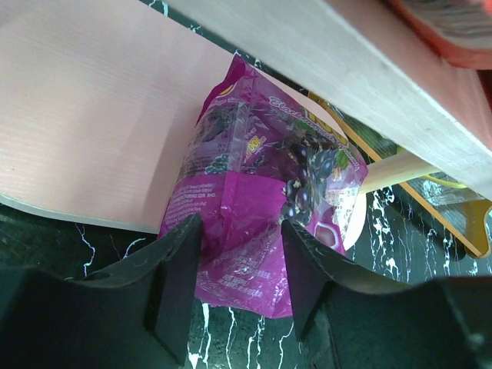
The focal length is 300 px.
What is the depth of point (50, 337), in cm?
3.6
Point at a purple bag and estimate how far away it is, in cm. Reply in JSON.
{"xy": [264, 164], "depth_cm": 16.2}
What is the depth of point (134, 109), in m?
0.205
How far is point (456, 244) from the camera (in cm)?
58.0
